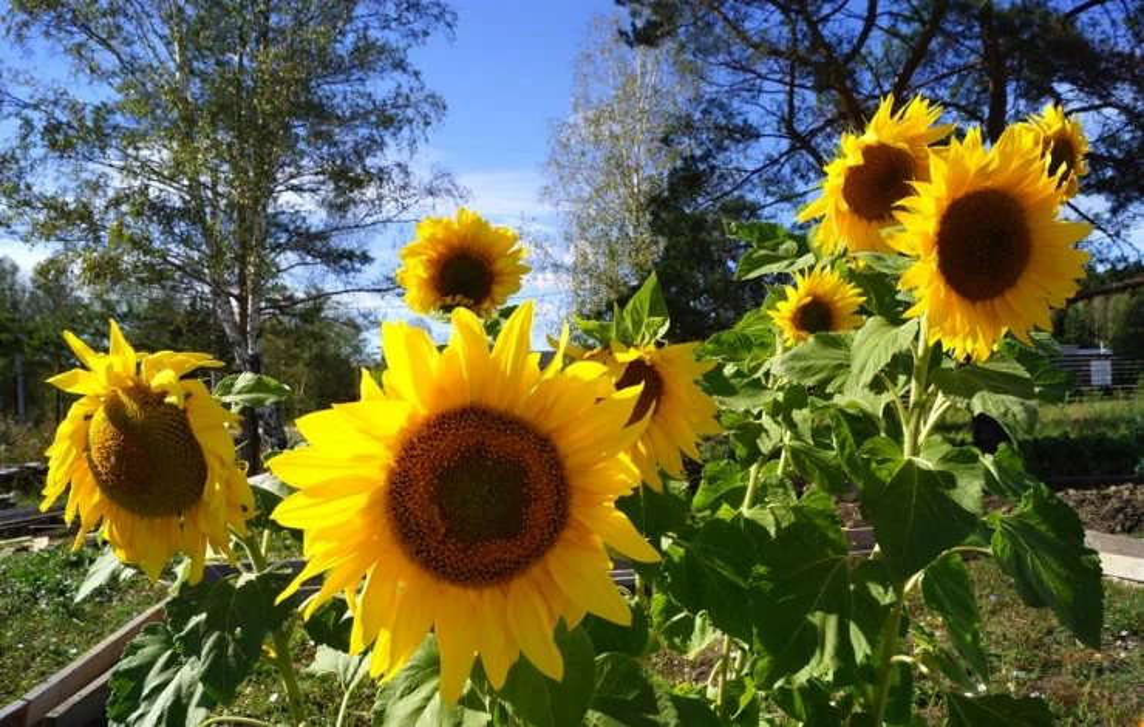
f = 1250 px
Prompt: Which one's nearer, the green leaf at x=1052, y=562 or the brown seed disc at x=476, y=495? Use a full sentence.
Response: Of the brown seed disc at x=476, y=495 and the green leaf at x=1052, y=562, the one nearer the lens is the brown seed disc.

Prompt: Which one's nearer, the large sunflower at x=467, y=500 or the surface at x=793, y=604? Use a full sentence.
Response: Of the surface at x=793, y=604 and the large sunflower at x=467, y=500, the one nearer the lens is the large sunflower at x=467, y=500.

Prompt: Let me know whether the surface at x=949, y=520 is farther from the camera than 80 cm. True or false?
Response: true

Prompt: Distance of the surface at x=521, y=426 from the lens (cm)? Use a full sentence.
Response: The surface at x=521, y=426 is at a depth of 84.1 cm.

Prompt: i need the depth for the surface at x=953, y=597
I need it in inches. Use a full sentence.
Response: From where the picture was taken, the surface at x=953, y=597 is about 47.2 in away.

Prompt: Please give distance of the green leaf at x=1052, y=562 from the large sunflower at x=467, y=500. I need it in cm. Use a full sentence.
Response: Going straight from the green leaf at x=1052, y=562 to the large sunflower at x=467, y=500 covers 59.0 cm.

